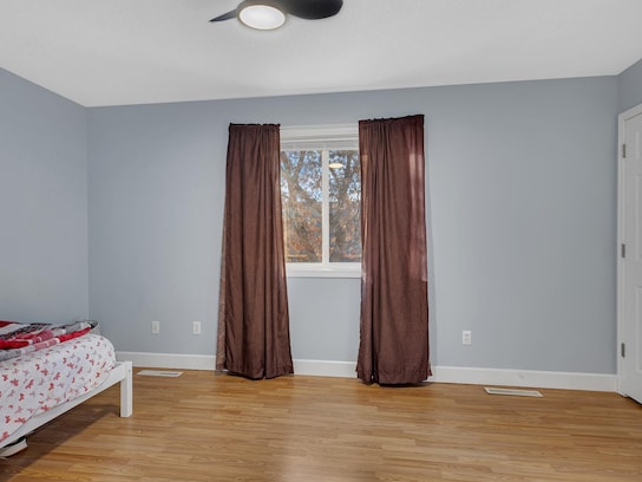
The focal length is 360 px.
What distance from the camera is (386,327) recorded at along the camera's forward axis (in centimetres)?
305

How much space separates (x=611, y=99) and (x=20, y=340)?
4440mm

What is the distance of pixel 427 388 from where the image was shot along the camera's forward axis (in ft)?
9.77

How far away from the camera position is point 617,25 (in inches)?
88.6

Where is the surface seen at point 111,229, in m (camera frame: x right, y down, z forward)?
(-2.07, -0.11, 3.55)

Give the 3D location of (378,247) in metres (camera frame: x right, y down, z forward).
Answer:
(0.49, 0.06, 3.09)

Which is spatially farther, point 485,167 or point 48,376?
point 485,167

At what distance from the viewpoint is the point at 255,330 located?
10.5 ft

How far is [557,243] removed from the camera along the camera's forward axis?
2972 mm

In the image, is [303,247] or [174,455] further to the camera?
[303,247]

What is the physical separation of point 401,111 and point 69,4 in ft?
7.97

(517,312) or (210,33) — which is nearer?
(210,33)

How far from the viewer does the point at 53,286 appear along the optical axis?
3199 mm

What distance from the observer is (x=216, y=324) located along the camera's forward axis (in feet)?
11.1

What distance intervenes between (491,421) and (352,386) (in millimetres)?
1065

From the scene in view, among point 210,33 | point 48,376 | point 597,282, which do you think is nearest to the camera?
point 48,376

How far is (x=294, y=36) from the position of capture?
93.1 inches

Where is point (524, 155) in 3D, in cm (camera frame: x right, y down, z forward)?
(171, -72, 302)

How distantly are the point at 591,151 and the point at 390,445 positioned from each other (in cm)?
278

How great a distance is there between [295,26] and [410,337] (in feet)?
8.12

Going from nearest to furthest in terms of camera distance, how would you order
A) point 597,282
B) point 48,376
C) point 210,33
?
1. point 48,376
2. point 210,33
3. point 597,282

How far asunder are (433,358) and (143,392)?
243cm

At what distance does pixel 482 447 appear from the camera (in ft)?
6.90
